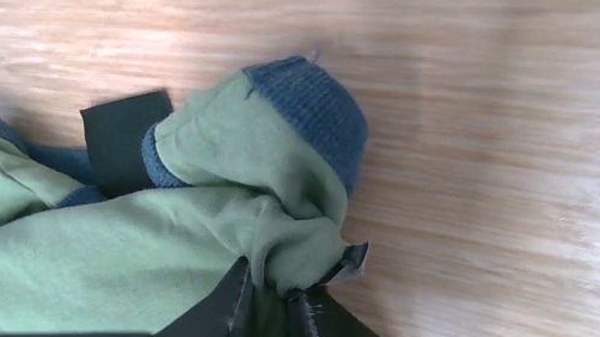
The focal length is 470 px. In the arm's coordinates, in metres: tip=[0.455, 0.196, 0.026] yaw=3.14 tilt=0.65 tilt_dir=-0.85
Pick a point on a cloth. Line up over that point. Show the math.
Cloth: at (251, 166)
Going straight down, the gripper lands at: (289, 252)
Gap right in the image: about 0.002 m
Gap up in the image: about 0.037 m
Image right, in the arm's axes = (cos(yaw), sin(yaw)) = (cos(3.14), sin(3.14)) = (-1.000, 0.002)
Image up, in the arm's axes = (-sin(yaw), cos(yaw)) = (-0.002, -1.000)
Move = gap right * image right + gap up * image up = 0.002 * (-1.000, 0.002) + 0.037 * (-0.002, -1.000) = (-0.002, -0.037) m
New position = tip + move = (0.455, 0.196) + (-0.002, -0.037) = (0.453, 0.159) m
Distance to move = sqrt((-0.002)^2 + (-0.037)^2) = 0.037 m
Lined up before the move (within 0.02 m)? 0.037 >= 0.02, so no
